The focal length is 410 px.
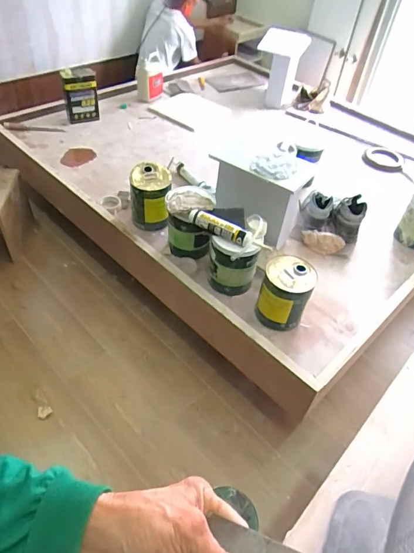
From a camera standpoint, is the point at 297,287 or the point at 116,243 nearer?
the point at 297,287

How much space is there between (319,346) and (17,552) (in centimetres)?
119.2

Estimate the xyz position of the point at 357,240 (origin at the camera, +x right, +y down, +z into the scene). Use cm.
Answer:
(61.6, -14.7, 167.6)

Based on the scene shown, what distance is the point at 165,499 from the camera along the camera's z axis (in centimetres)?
29.7

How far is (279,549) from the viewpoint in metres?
0.290

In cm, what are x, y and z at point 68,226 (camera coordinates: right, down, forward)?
(-74.6, -27.1, 221.9)

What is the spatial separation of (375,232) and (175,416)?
1.134 m

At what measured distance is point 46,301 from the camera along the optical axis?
208.7 cm

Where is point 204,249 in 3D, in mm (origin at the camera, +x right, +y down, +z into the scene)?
(-8, -106, 1601)

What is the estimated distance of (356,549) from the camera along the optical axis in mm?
746

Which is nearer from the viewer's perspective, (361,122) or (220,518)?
(220,518)

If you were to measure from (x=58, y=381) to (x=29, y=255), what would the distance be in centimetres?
88.3

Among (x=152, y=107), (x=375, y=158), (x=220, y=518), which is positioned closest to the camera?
(x=220, y=518)

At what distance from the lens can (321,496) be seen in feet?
2.835

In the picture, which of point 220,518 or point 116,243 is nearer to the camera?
point 220,518

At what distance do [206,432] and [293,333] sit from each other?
1.489ft

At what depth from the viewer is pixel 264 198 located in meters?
1.517

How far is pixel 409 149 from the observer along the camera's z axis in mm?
2229

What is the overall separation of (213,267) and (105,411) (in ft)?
2.102

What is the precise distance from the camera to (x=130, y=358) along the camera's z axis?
167.4 cm

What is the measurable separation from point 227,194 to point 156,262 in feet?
1.261

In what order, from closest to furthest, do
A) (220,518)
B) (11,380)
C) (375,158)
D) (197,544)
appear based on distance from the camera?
(197,544), (220,518), (11,380), (375,158)

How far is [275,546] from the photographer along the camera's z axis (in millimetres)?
293
